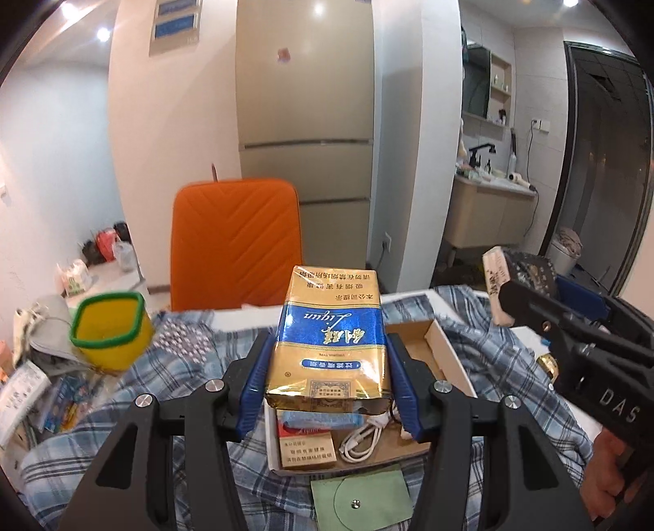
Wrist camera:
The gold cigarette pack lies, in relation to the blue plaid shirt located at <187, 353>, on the right side of it in the image.
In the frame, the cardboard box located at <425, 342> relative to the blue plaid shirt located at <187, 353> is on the right.
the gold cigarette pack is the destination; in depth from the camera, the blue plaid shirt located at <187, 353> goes closer
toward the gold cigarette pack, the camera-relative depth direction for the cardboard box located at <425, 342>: closer
